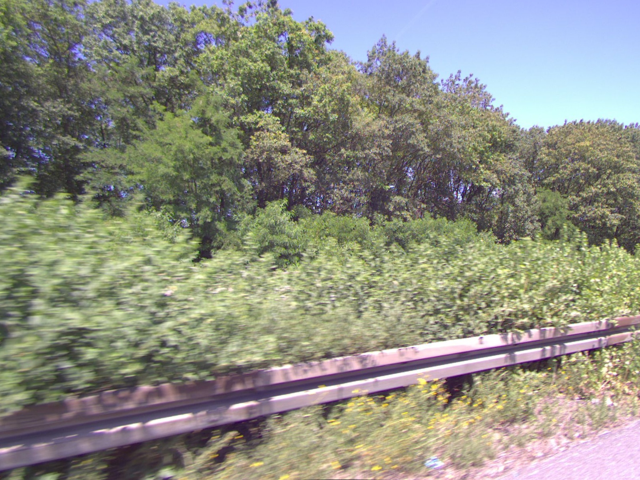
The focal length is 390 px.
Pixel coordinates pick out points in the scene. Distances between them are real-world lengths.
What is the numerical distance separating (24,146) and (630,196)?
222 feet

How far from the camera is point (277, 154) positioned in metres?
29.6

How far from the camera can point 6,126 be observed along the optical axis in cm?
3127

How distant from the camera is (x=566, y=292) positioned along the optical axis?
3825mm

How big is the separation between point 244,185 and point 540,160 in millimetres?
45254

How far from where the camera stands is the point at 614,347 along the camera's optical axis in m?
4.40

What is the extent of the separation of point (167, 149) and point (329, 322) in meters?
24.0

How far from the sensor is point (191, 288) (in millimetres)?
2494

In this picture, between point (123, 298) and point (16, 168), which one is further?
point (16, 168)

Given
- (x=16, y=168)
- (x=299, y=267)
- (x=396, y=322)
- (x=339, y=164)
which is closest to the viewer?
(x=396, y=322)

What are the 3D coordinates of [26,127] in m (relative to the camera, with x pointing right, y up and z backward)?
(-22.10, 8.14, -31.36)

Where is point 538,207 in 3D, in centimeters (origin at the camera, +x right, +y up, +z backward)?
(2932, 424, -5100)

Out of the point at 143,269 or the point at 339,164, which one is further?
the point at 339,164

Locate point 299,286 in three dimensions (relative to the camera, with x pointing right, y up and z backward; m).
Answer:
(-0.17, -0.39, -3.43)

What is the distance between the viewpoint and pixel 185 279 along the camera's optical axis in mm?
2475

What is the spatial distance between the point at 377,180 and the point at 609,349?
101 ft

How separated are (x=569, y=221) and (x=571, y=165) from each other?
7441 millimetres

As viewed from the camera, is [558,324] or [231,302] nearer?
[231,302]

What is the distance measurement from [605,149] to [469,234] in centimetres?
3013

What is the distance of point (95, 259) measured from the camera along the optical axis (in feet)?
7.83

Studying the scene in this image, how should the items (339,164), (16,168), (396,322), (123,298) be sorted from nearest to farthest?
(123,298)
(396,322)
(16,168)
(339,164)

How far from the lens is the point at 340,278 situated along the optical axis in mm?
4110

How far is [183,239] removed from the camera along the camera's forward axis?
9.47 feet
